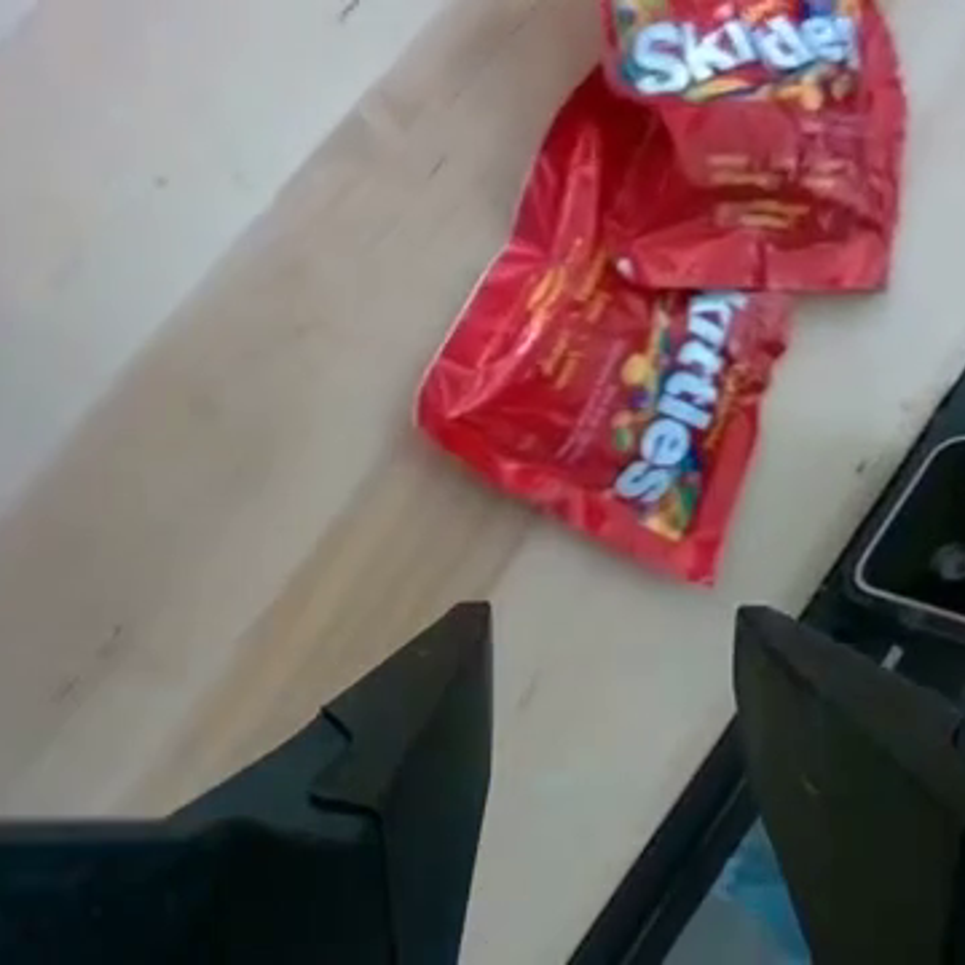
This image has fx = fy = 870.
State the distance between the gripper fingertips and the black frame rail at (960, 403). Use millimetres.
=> 141
